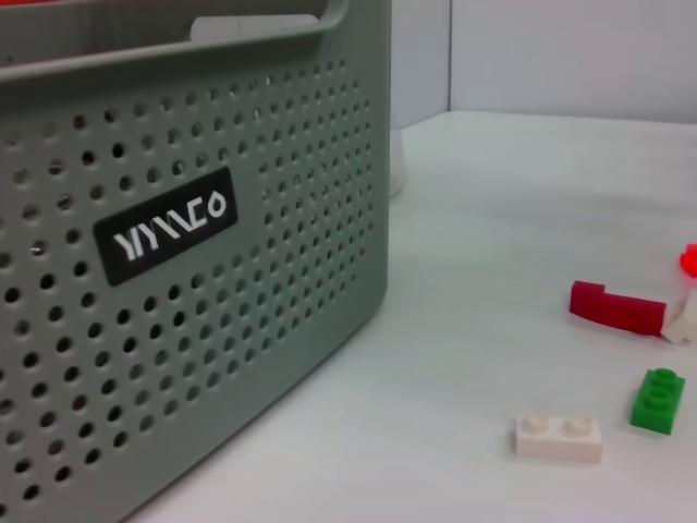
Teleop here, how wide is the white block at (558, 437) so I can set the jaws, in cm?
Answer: 1.8 centimetres
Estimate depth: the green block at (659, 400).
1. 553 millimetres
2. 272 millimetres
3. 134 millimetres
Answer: 2. 272 millimetres
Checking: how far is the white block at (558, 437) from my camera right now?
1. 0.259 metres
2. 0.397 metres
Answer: 1. 0.259 metres
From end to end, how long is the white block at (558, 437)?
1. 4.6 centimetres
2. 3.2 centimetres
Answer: 2. 3.2 centimetres
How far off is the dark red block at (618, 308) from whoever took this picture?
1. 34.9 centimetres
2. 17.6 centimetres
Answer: 1. 34.9 centimetres
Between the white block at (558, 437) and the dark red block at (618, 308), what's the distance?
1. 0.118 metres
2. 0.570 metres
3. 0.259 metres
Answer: 1. 0.118 metres
